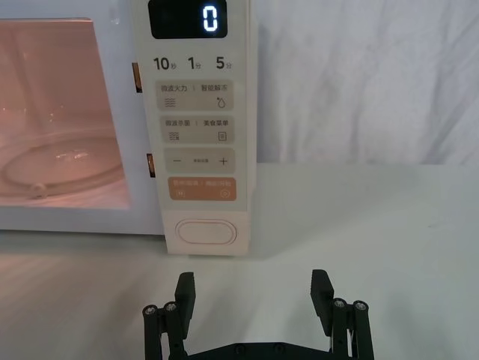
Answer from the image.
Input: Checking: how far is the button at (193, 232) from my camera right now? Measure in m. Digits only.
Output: 0.277
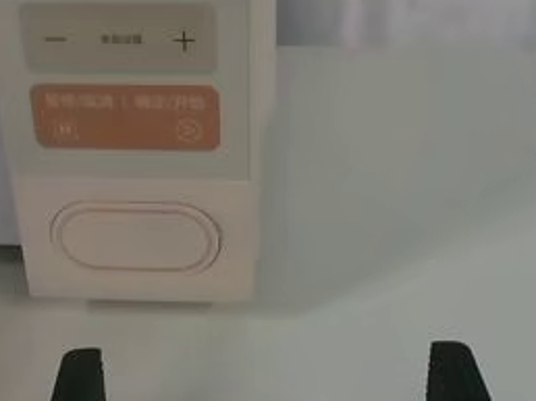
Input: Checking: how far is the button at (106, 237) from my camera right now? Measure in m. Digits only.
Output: 0.276
